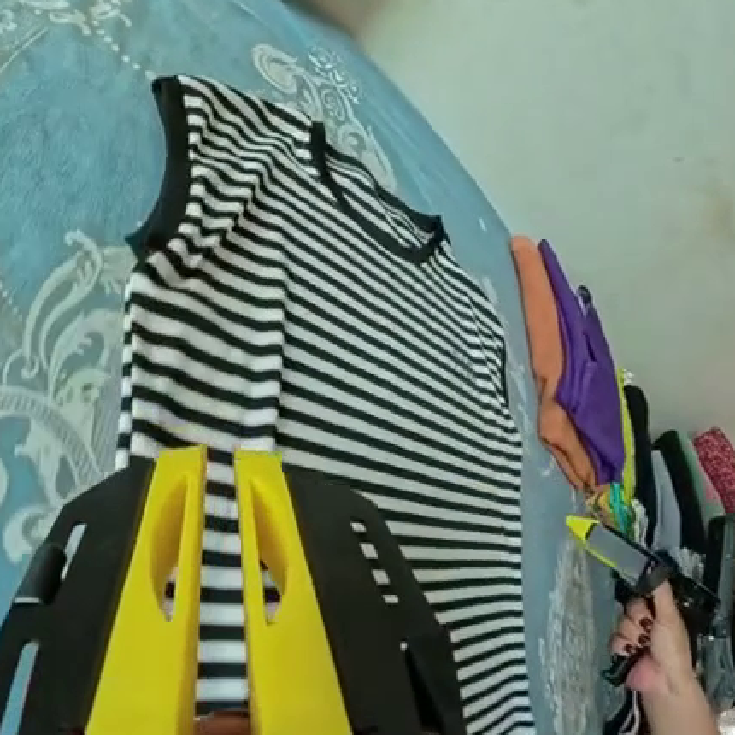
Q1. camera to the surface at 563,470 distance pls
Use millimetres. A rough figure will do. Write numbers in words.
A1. Eight hundred one millimetres

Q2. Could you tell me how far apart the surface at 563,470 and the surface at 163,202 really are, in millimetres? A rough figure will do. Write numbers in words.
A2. Seven hundred fifty-three millimetres

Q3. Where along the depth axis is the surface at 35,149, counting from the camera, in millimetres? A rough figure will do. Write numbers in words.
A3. Two hundred twelve millimetres

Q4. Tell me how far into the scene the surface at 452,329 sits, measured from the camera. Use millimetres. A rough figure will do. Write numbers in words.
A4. Five hundred sixty-one millimetres

